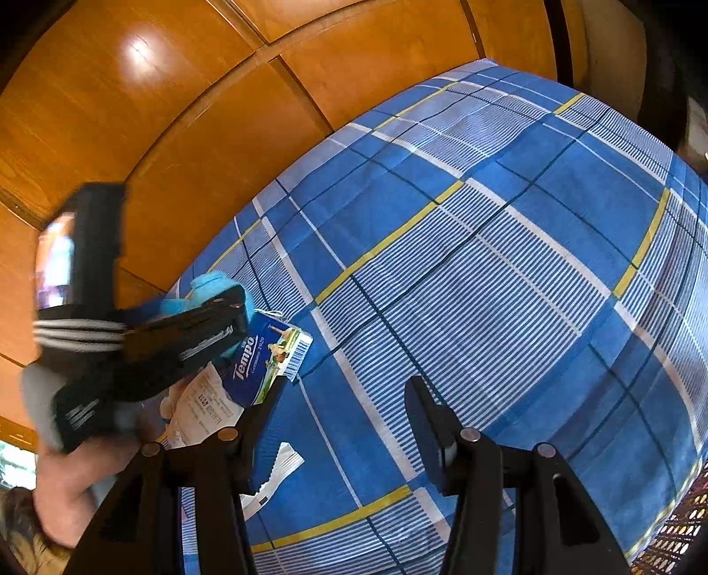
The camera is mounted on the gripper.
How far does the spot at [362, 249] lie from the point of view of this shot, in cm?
21.8 cm

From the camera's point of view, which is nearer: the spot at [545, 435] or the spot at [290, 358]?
the spot at [545, 435]

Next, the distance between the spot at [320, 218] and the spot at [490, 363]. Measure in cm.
19.9 cm

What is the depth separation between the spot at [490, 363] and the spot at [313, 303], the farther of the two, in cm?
7.8 cm

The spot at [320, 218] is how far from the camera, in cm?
25.6 cm

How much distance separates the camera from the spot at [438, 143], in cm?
22.8 cm

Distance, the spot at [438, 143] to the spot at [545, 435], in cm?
26.6 cm

